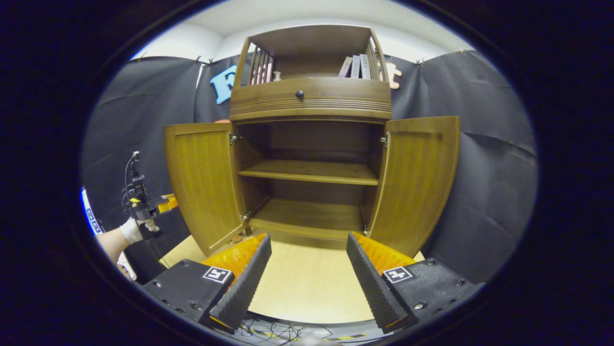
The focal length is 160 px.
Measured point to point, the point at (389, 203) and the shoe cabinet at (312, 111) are 388 mm apart.
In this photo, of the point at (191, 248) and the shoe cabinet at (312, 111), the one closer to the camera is the shoe cabinet at (312, 111).
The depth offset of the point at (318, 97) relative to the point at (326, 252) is -177 mm.
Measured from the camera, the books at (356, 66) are 538 mm away.
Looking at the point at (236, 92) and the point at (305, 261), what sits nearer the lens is the point at (236, 92).
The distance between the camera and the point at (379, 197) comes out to 470 mm.
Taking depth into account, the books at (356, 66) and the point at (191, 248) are 1304 mm apart.
